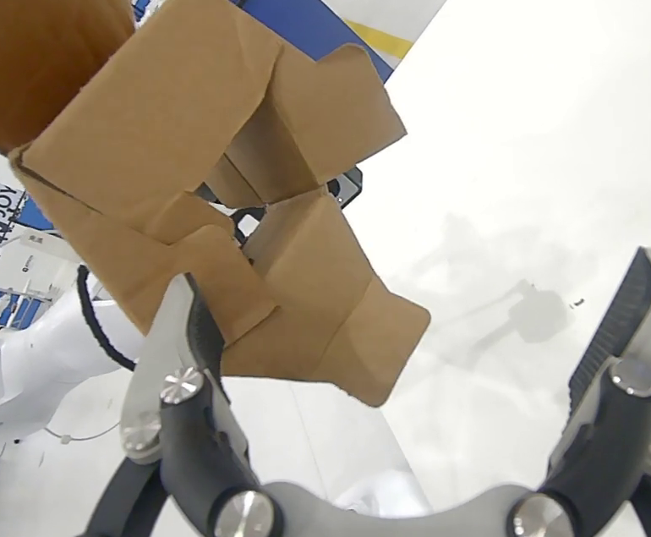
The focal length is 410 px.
Operator: Depth reading at the point at (570, 149)?
Robot: approx. 1.2 ft
Operator: Does the point at (493, 278) or the point at (400, 53) sit farther from the camera?
Robot: the point at (400, 53)
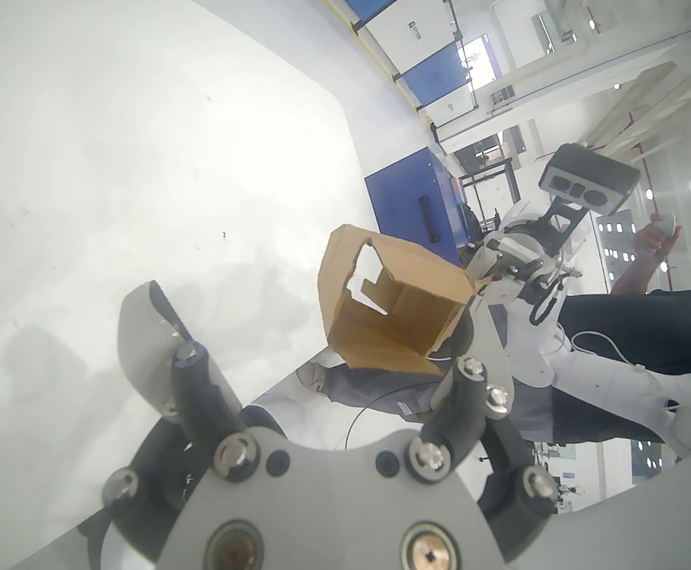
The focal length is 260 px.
Operator: Depth reading at the point at (512, 35)?
Robot: approx. 15.5 ft
Operator: Does the point at (502, 63) or the point at (105, 263) sit farther from the camera?
Robot: the point at (502, 63)
